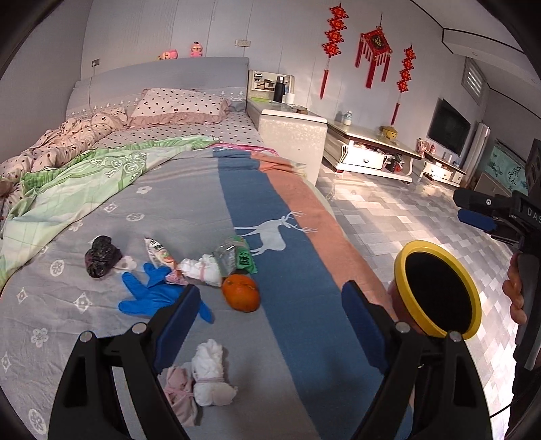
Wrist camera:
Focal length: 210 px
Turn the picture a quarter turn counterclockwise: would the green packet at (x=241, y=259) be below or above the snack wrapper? Above.
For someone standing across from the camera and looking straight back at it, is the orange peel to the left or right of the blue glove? Left.
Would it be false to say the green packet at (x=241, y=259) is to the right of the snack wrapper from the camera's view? No.
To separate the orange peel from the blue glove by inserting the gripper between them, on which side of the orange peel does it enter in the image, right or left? Left.
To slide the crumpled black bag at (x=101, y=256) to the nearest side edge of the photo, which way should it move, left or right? Left.
